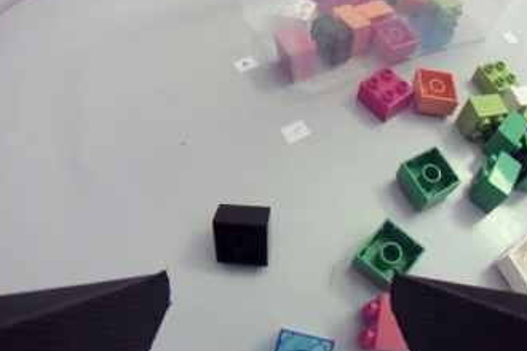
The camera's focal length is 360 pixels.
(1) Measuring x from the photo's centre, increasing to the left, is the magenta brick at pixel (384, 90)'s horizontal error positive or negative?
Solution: negative
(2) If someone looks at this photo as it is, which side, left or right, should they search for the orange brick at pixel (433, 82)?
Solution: right
